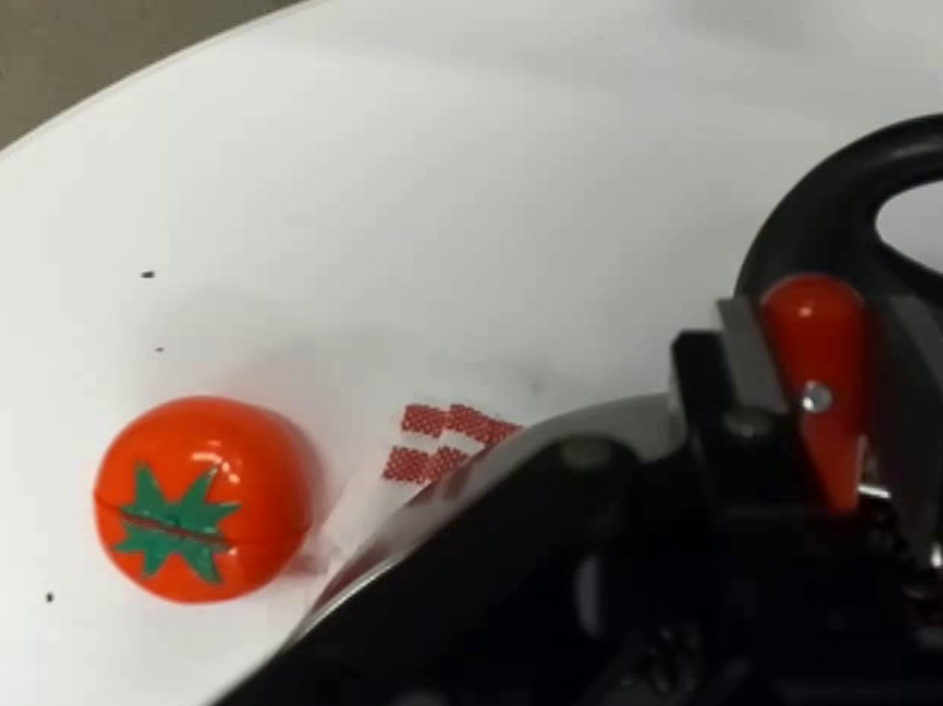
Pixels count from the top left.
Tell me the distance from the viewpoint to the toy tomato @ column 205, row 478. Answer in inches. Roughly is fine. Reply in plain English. The toy tomato @ column 205, row 478 is at a depth of 12 in.
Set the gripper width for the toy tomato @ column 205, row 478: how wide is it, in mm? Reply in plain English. Measured across, the toy tomato @ column 205, row 478 comes to 57 mm.
